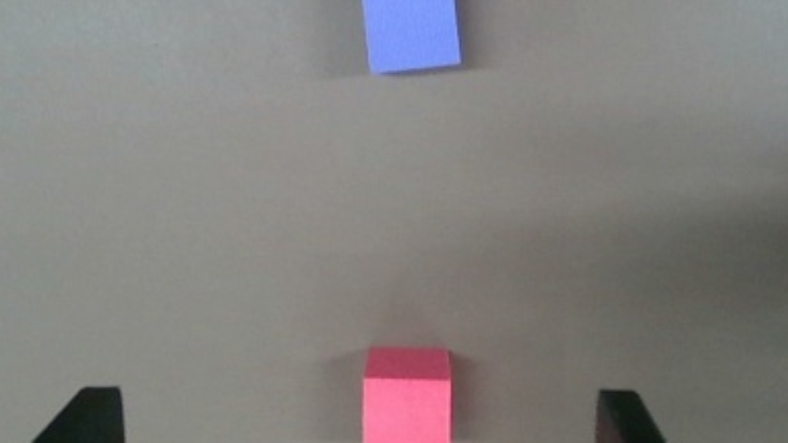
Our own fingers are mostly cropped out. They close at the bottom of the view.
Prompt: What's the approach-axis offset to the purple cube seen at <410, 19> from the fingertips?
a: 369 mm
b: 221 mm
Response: a: 369 mm

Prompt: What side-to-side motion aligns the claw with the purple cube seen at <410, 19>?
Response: 10 mm to the right

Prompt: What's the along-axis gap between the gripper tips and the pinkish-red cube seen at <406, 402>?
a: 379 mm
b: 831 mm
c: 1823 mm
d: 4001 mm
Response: a: 379 mm

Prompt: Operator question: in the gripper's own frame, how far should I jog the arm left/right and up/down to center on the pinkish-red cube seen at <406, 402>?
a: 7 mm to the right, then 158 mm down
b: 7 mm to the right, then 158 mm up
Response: a: 7 mm to the right, then 158 mm down

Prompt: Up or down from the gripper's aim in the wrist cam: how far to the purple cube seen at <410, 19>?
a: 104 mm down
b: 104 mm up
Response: b: 104 mm up

